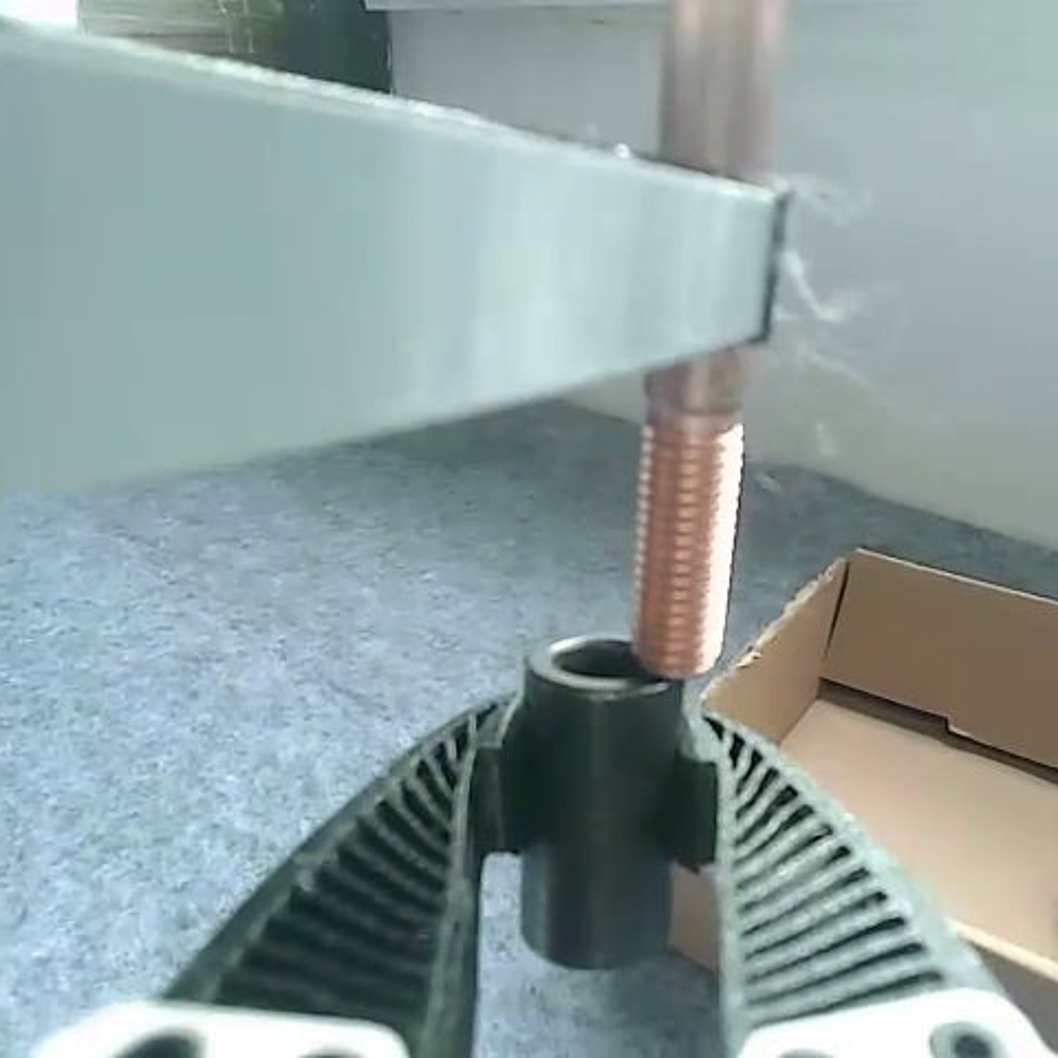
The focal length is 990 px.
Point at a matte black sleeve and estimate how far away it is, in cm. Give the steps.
Location: (591, 838)
Endpoints: (595, 638), (595, 968)
Size in pixels = 968 - 638 = 330 px
Real size ≈ 3.8 cm
Distance = focal length * real size / size in pixels = 990 * 3.8 / 330 = 11.4 cm
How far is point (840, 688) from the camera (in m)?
0.375
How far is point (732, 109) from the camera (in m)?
0.084
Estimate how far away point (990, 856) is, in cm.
30.0
